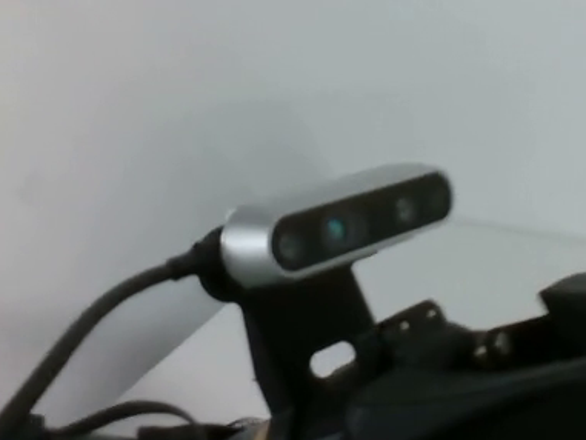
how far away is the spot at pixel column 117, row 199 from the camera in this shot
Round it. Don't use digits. One hundred thirteen centimetres
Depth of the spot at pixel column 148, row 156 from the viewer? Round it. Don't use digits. One hundred twelve centimetres
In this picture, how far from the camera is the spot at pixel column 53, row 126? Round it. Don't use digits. One hundred eight centimetres
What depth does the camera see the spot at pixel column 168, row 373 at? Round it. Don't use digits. One hundred twenty-one centimetres
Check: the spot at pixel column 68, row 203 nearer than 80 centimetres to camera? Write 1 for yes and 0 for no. 0
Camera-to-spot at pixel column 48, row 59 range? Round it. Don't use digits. One hundred six centimetres
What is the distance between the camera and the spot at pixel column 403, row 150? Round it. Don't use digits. Ninety-nine centimetres
